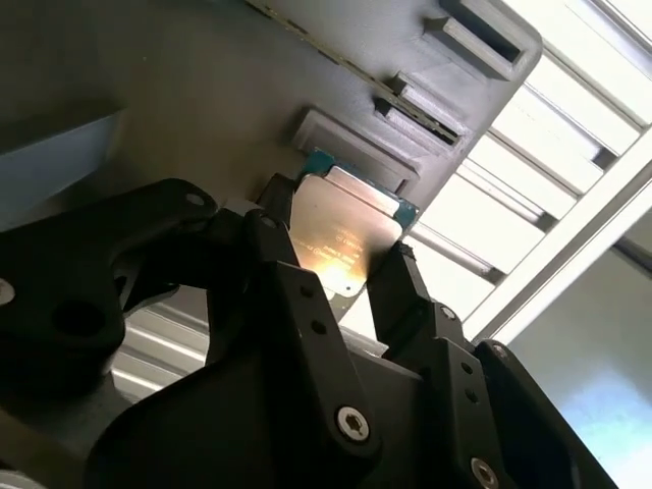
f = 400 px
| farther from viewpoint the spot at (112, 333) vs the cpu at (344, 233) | The cpu at (344, 233). |
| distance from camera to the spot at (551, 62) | 178 mm. |
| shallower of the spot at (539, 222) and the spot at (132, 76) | The spot at (132, 76). |
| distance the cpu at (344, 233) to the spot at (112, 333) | 93 mm. |
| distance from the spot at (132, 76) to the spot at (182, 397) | 154 mm. |
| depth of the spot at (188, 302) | 224 mm. |
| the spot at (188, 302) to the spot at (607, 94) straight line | 234 mm. |
